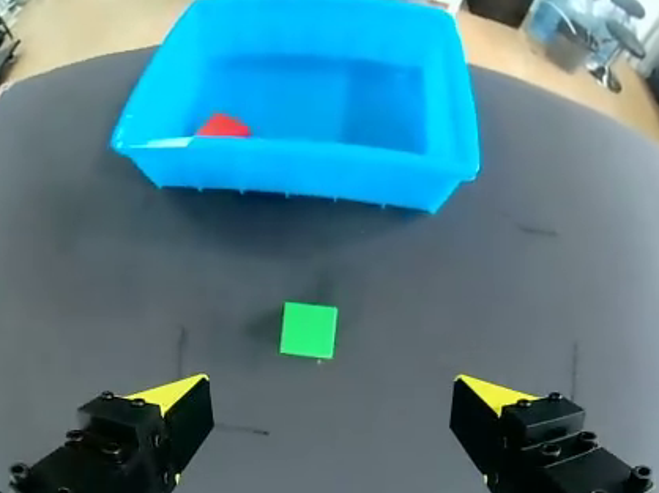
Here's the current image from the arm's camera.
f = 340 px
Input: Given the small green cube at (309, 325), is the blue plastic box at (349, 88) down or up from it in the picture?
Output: Up.
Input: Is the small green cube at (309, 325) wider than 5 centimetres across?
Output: No.
